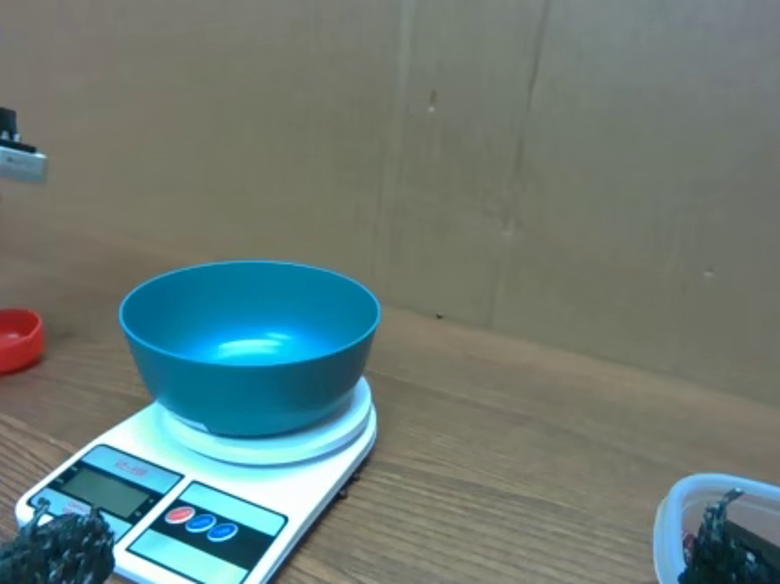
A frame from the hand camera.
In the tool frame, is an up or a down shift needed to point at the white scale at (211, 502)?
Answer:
In the gripper frame, pointing straight at the white scale at (211, 502) requires the gripper to move down.
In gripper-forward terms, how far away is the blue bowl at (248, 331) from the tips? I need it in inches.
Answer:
Looking down the gripper's axis, the fingertips are behind the blue bowl at (248, 331) by 13.5 inches.
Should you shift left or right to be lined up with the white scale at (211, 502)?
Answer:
Measured against the claw, the white scale at (211, 502) lies left.
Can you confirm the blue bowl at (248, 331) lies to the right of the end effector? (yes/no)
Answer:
no
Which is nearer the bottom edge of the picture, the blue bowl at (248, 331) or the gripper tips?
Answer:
The gripper tips are nearer the bottom of the picture than the blue bowl at (248, 331).
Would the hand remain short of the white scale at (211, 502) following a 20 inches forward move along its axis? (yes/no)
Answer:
no
